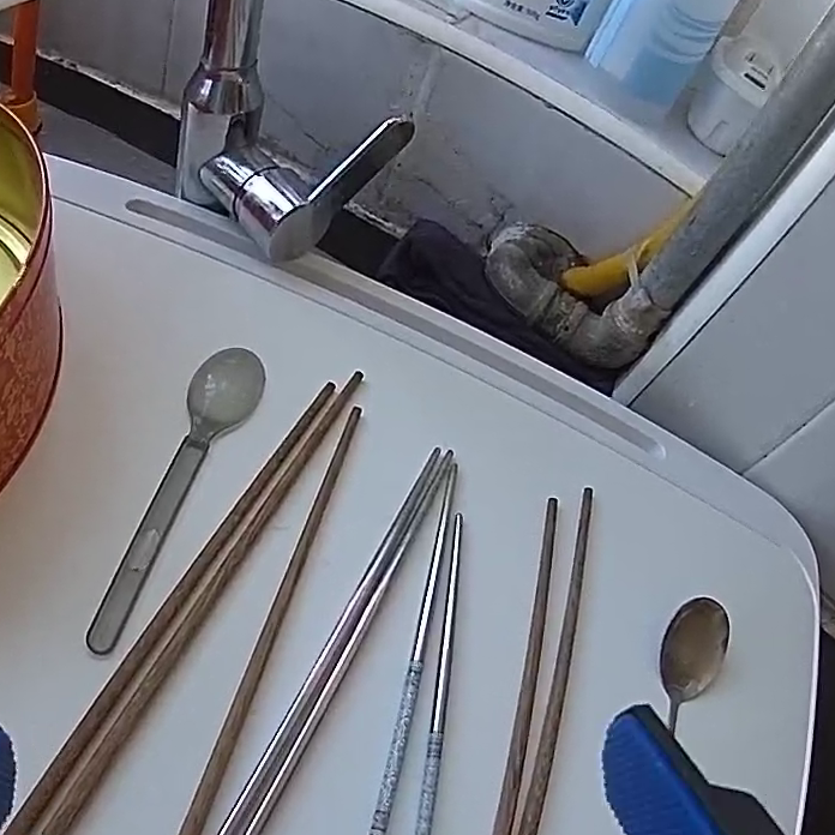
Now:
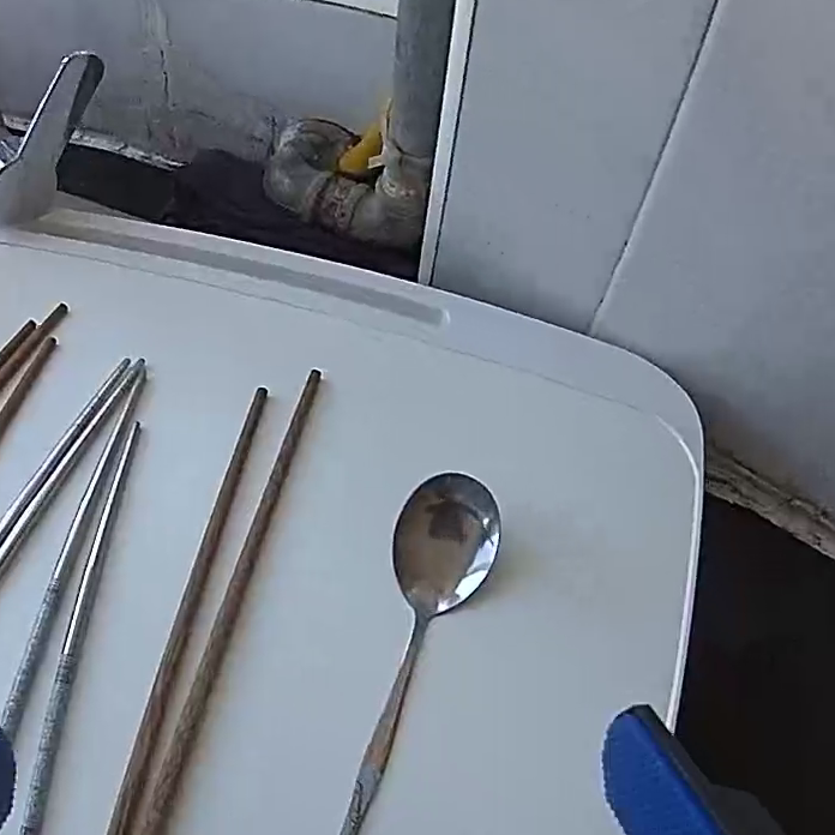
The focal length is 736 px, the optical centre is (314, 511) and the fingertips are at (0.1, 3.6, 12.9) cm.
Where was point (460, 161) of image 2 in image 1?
[708, 330]
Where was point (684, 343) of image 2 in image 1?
[822, 504]
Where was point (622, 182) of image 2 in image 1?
[819, 383]
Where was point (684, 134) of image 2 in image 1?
out of view
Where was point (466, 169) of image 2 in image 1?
[708, 337]
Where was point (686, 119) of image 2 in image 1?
out of view
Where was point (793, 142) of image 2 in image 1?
out of view
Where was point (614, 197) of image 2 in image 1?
[809, 390]
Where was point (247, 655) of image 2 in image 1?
[569, 733]
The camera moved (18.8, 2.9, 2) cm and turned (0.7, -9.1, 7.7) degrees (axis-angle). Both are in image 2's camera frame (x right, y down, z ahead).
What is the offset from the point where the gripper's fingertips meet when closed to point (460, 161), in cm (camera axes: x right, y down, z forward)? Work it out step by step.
Match in image 1: (708, 330)
Lens distortion: too large to triangulate
Estimated depth ≈ 29.5 cm
Right of the camera ≈ 6.4 cm
Down from the camera ≈ -15.5 cm
Offset = (right, down, depth) - fingertips = (6.4, -15.5, 29.5) - (0.1, 3.6, 12.9) = (6.3, -19.1, 16.6) cm
If I closed now, would that point be between the fingertips? no
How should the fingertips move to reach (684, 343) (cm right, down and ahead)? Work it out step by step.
Match in image 1: (822, 504)
Lens distortion: too large to triangulate
Estimated depth ≈ 30.4 cm
Right of the camera ≈ 17.1 cm
Down from the camera ≈ -7.8 cm
Offset = (right, down, depth) - fingertips = (17.1, -7.8, 30.4) - (0.1, 3.6, 12.9) = (17.0, -11.4, 17.5) cm
If I closed now, would that point be between the fingertips? no
